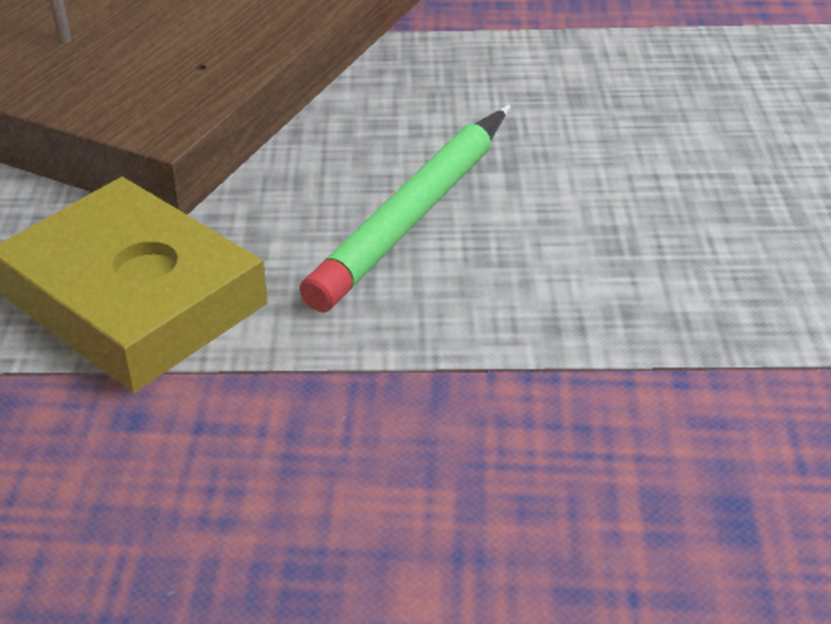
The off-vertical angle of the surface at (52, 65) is 90 deg.
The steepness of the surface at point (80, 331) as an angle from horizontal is 90 deg.
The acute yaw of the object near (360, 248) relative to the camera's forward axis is 30 deg.
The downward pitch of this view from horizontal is 40 deg.
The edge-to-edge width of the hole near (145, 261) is 2 centimetres.
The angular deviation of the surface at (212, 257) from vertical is 90 deg.
